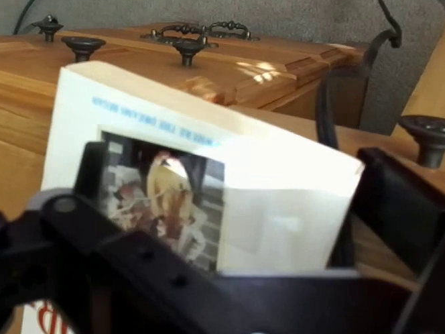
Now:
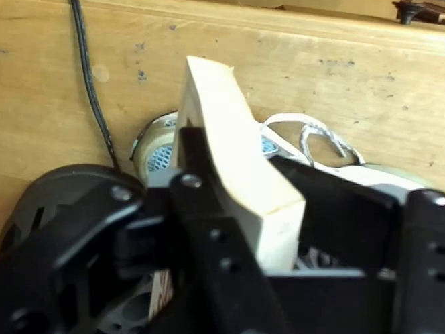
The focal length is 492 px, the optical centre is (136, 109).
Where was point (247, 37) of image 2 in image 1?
out of view
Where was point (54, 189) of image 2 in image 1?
out of view
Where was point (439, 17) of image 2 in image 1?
out of view
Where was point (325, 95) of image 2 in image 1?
out of view
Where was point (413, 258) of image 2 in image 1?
on the gripper
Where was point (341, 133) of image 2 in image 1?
out of view
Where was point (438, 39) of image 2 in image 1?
out of view
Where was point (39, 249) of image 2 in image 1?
on the gripper
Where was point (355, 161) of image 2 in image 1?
out of view
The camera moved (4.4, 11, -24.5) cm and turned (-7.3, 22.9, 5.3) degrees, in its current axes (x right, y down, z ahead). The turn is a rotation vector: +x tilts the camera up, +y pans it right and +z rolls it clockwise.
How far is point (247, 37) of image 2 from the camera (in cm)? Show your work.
In image 1: out of view, so can't triangulate
Estimated depth ≈ 40.5 cm
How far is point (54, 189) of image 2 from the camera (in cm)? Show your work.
In image 1: out of view, so can't triangulate
Estimated depth ≈ 43.7 cm
